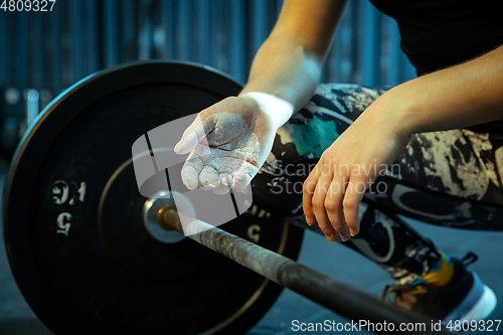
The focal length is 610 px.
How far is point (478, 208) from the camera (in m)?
1.035
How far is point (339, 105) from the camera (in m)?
1.039
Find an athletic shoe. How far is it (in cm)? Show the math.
Position in the image: (447, 296)
Edge pixels: (382, 299), (494, 294)
Apparent size = √((494 - 382)² + (299 - 294)²) = 112 px
Physical size ≈ 20.0 cm
Depth = focal length · physical size / apparent size = 610 · 20.0 / 112 = 108.9 cm
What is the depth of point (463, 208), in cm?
103.9
